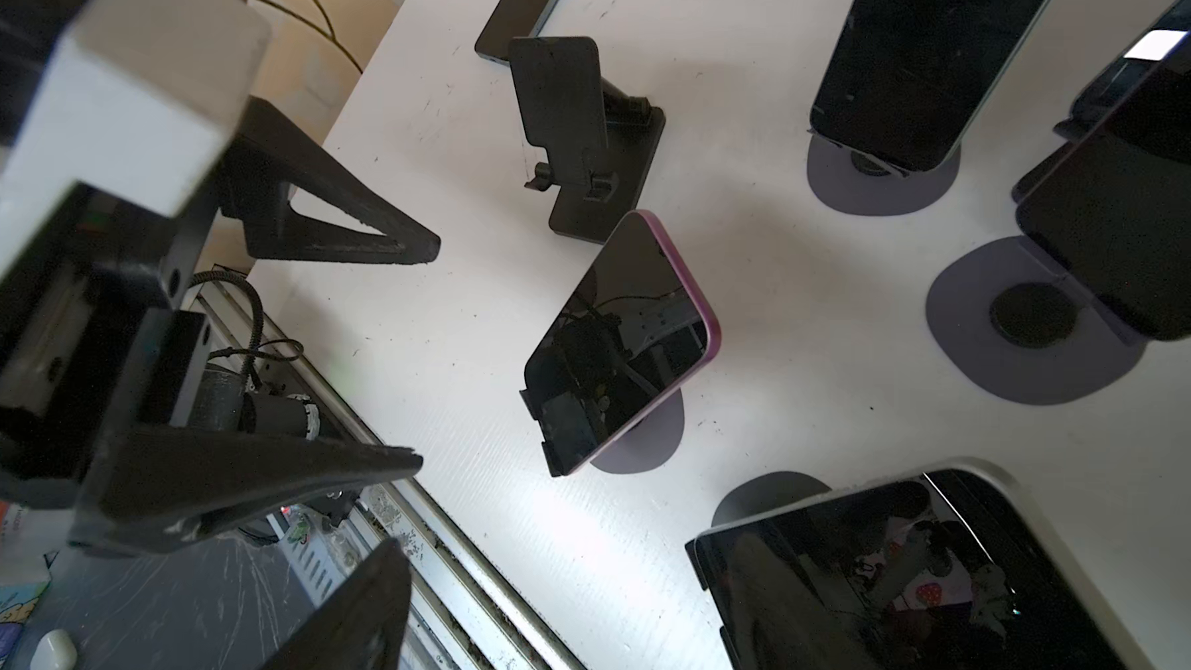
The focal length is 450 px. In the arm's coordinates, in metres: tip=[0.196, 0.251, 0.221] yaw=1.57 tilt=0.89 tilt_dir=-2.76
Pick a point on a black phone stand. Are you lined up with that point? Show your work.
Black phone stand: pixel (596, 129)
Spot straight below the gripper: (710, 508)
Gap right in the picture ≈ -0.038 m
Gap up in the picture ≈ 0.216 m
Picture right, in the arm's axes = (cos(yaw), sin(yaw)) = (cos(1.57), sin(1.57)) = (0.001, 1.000)
Picture up, in the arm's axes = (-sin(yaw), cos(yaw)) = (-1.000, 0.001)
Move = gap right × picture right + gap up × picture up = -0.038 × (0.001, 1.000) + 0.216 × (-1.000, 0.001) = (-0.216, -0.038) m
Target = tip + move = (0.196, 0.251) + (-0.216, -0.038) = (-0.020, 0.213) m
Distance to move = √((-0.216)² + (-0.038)²) = 0.219 m
Lined up (within 0.02 m)? 0.219 ≥ 0.02, so no
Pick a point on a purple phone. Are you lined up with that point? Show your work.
Purple phone: pixel (635, 334)
Spot straight below the gripper: (710, 508)
Gap right in the picture ≈ -0.008 m
Gap up in the picture ≈ 0.074 m
Picture right, in the arm's axes = (cos(yaw), sin(yaw)) = (cos(1.57), sin(1.57)) = (0.001, 1.000)
Picture up, in the arm's axes = (-sin(yaw), cos(yaw)) = (-1.000, 0.001)
Move = gap right × picture right + gap up × picture up = -0.008 × (0.001, 1.000) + 0.074 × (-1.000, 0.001) = (-0.074, -0.008) m
Target = tip + move = (0.196, 0.251) + (-0.074, -0.008) = (0.122, 0.243) m
Distance to move = √((-0.074)² + (-0.008)²) = 0.074 m
Lined up (within 0.02 m)? 0.074 ≥ 0.02, so no
